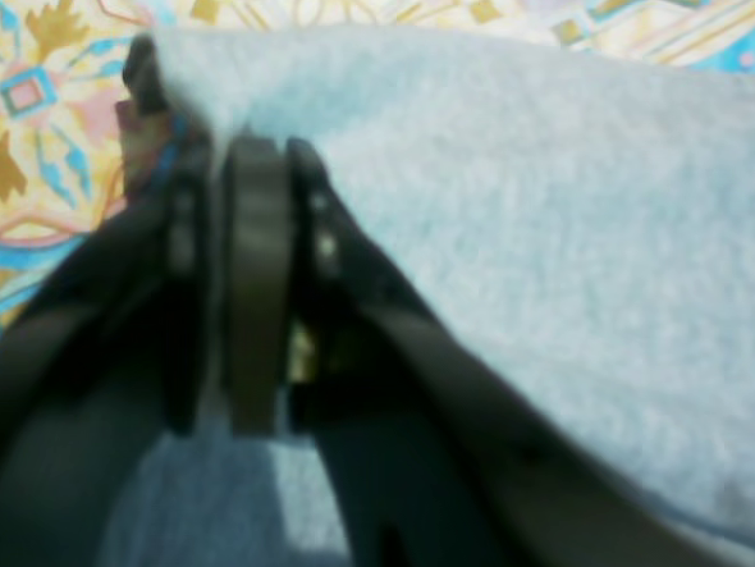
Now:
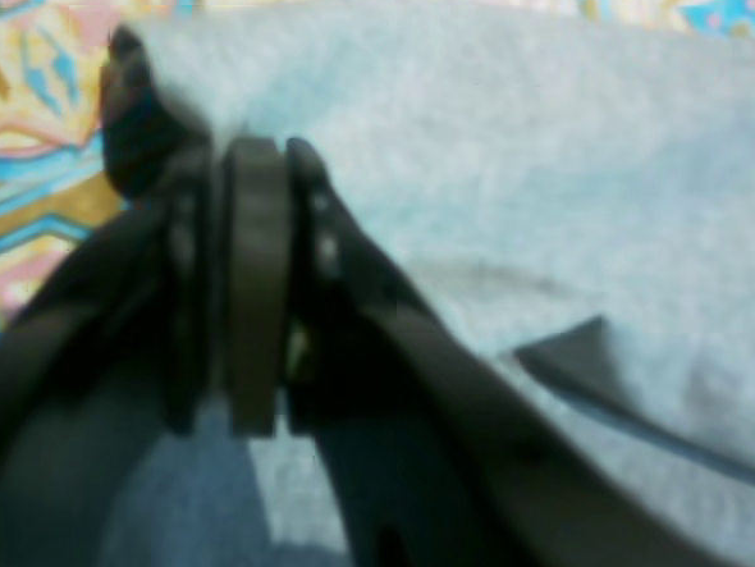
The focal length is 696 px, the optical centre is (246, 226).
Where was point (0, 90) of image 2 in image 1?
[18, 184]
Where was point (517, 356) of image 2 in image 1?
hidden
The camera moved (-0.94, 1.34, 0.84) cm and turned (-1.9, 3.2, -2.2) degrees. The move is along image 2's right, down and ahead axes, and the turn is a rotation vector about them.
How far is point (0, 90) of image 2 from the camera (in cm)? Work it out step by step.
Same point in image 1: (18, 184)
Lens distortion: small
Without the rotation = (18, 184) rotated by (1.9, -3.2, 2.2) degrees = (-24, 150)
Disparity in y = 150 - 90 = 60 px
Pixels from centre = 150 - 226 = -76 px
Depth = (focal length · move down - pixels from centre · move ahead) / disparity = (696 · 1.34 - (-76) · 0.84) / 60 = (932.64 - (-63.84)) / 60 = 996.48 / 60 = 16.6 cm
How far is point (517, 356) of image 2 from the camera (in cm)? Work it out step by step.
Same point in image 1: hidden, so can't triangulate
Depth ≈ 15.9 cm
